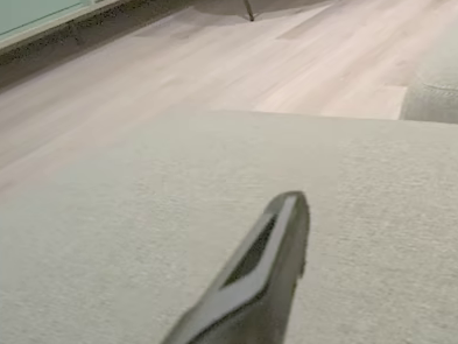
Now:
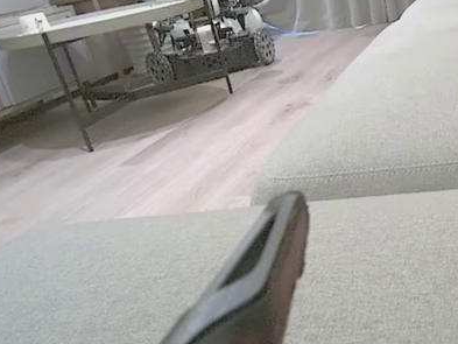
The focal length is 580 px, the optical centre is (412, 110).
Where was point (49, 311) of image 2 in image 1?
[182, 223]
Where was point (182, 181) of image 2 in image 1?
[333, 58]
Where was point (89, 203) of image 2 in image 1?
[248, 69]
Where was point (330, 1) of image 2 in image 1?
out of view
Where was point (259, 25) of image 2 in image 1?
out of view
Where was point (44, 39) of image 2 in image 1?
out of view
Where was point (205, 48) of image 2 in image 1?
out of view
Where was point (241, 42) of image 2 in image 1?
out of view
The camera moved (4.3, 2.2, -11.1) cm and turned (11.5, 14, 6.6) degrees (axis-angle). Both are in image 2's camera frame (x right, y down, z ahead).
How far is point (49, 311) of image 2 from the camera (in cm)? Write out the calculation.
In image 1: (182, 223)
Lens distortion: too large to triangulate
Estimated depth ≈ 44.3 cm
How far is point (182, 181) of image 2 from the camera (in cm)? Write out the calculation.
In image 1: (333, 58)
Lens distortion: small
Without the rotation = (333, 58) rotated by (-11.5, -14, -6.6) degrees = (181, 194)
Disparity in y = 194 - 181 = 13 px
Pixels from centre = 194 - 110 = 84 px
Depth = (focal length * move down - pixels from centre * move ahead) / disparity = (580 * 2.2 - 84 * (-11.1)) / 13 = (1276 - (-932.4)) / 13 = 2208.4 / 13 = 169.9 cm
